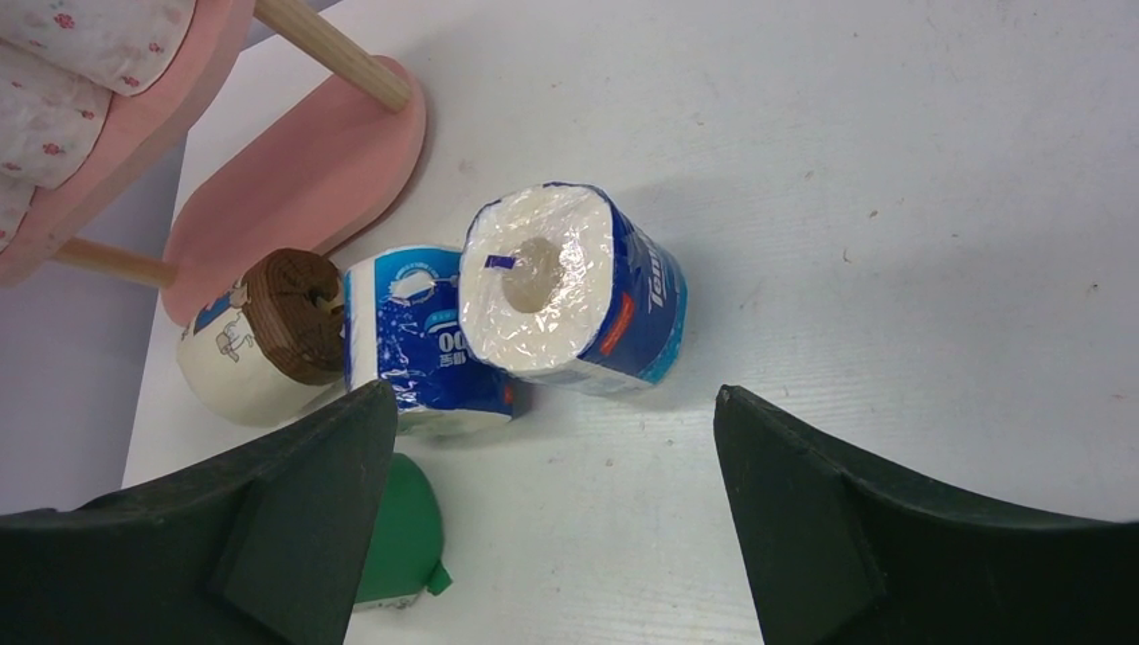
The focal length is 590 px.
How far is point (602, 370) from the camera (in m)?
0.312
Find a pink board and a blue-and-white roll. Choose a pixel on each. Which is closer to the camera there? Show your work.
Pink board: at (310, 184), depth ≈ 56.5 cm
Blue-and-white roll: at (571, 285), depth ≈ 29.4 cm
Comparison: 29.4 < 56.5
Closer: blue-and-white roll
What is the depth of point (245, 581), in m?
0.079
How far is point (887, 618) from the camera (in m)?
0.070
